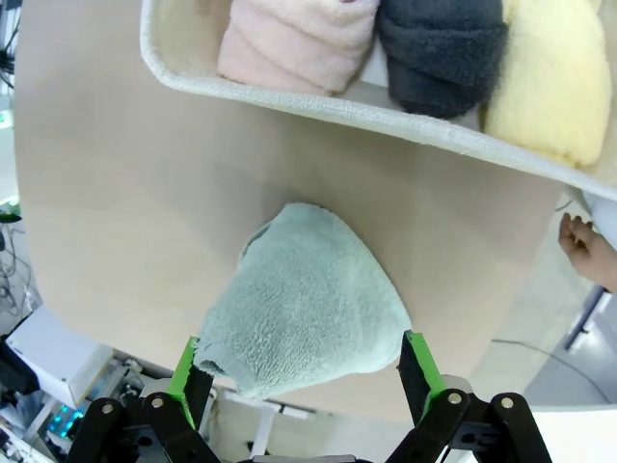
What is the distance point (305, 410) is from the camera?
1.931 meters

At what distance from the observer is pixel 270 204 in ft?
0.999

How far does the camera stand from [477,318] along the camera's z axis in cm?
32.8

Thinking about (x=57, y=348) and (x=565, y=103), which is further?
(x=57, y=348)

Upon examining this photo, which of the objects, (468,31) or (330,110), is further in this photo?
(468,31)

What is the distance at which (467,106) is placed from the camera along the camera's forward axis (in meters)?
0.189

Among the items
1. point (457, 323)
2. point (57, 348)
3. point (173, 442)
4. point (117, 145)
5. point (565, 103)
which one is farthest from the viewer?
point (57, 348)

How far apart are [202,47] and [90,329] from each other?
0.423m

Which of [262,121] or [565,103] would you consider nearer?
[565,103]

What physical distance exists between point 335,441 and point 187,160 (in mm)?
2258

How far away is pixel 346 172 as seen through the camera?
0.284 metres

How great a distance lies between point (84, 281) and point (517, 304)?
1.483 metres

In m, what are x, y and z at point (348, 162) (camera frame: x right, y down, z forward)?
(0.032, -0.062, 0.280)

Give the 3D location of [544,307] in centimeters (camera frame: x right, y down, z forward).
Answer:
(102.8, 29.9, 127.1)

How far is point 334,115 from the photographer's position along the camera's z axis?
0.464 ft

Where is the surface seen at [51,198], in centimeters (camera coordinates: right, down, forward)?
(-30.5, -4.8, 33.5)

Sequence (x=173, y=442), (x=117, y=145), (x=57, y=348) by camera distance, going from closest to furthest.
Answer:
(x=173, y=442)
(x=117, y=145)
(x=57, y=348)

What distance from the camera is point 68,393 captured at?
1332 mm

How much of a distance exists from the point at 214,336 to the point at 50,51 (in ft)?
1.184

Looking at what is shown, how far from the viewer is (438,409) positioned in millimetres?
84

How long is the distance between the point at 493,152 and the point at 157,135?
0.893ft

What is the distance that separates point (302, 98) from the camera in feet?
0.447

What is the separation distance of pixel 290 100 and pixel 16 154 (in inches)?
15.71
